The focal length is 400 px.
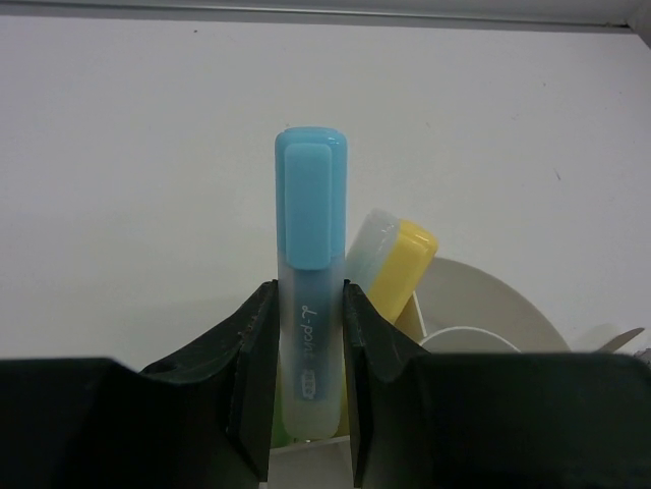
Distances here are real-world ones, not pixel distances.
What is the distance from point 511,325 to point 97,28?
407 millimetres

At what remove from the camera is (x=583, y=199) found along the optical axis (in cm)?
36.8

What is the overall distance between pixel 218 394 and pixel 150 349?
0.653ft

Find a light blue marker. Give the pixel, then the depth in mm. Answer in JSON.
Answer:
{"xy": [310, 294], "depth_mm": 130}

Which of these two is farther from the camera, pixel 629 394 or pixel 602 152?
pixel 602 152

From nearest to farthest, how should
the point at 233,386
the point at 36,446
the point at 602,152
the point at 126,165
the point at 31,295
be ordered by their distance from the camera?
1. the point at 36,446
2. the point at 233,386
3. the point at 31,295
4. the point at 126,165
5. the point at 602,152

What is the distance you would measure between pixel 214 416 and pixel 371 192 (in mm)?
277

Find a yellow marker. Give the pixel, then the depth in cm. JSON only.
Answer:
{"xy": [399, 267], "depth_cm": 16.2}

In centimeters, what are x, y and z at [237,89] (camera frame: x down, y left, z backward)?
(-13.7, 8.1, -34.8)

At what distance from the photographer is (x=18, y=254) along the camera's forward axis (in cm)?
24.6

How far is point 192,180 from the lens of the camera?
11.65 inches

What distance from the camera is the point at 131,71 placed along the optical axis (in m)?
0.33

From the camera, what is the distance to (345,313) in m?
0.12

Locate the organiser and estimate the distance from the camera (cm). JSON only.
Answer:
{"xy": [488, 301], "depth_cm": 19.4}

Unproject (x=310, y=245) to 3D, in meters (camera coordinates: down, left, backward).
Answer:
(0.000, 0.006, -0.122)

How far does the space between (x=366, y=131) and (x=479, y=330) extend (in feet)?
0.79

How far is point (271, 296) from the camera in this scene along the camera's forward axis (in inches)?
5.07

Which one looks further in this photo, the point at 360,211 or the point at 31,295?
the point at 360,211

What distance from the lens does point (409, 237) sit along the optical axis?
0.526 feet

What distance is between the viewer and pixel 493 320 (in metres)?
0.19
